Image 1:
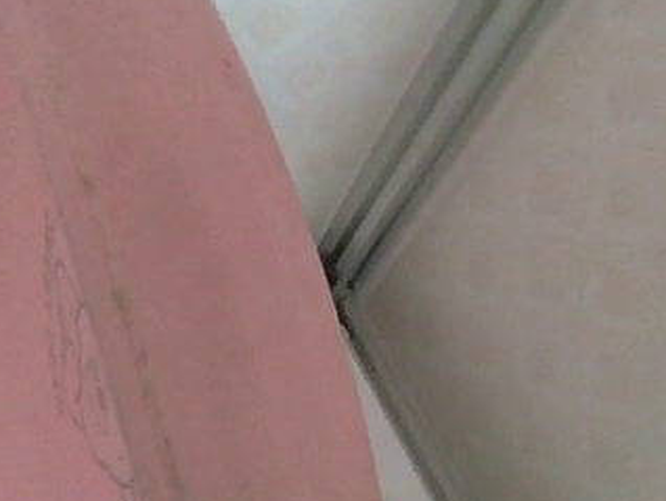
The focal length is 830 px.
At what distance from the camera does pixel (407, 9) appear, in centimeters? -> 42.0
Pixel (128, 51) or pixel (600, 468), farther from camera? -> pixel (600, 468)
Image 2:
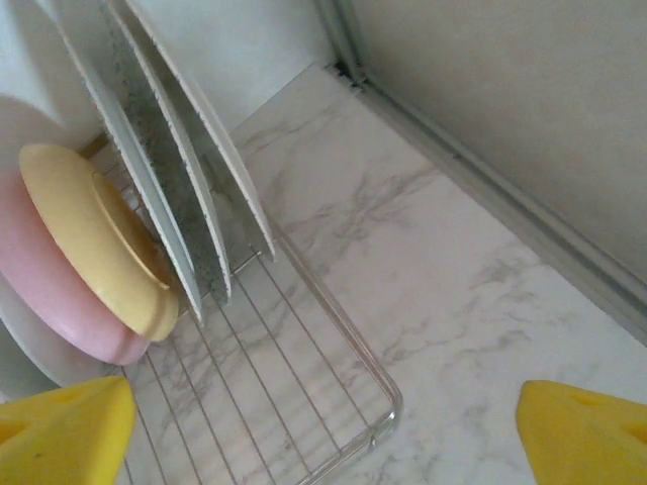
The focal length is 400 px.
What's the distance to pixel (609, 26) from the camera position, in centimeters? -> 20.9
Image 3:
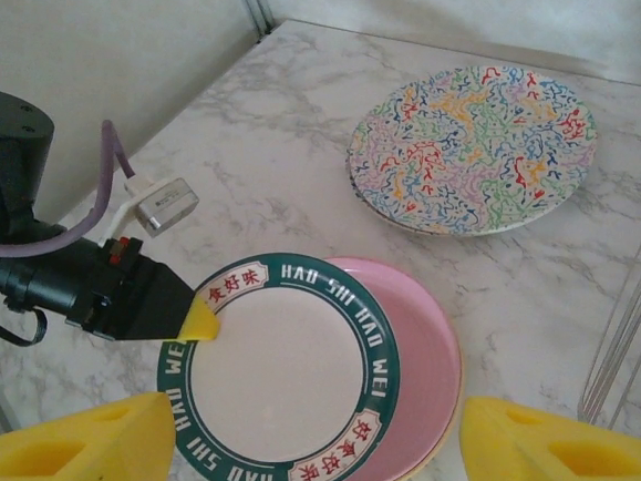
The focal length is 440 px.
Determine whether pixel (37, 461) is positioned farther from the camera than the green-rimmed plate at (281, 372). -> no
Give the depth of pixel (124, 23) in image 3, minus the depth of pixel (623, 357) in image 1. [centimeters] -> 25.0
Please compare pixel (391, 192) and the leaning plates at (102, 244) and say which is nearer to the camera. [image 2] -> leaning plates at (102, 244)
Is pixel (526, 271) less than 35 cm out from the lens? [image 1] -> no
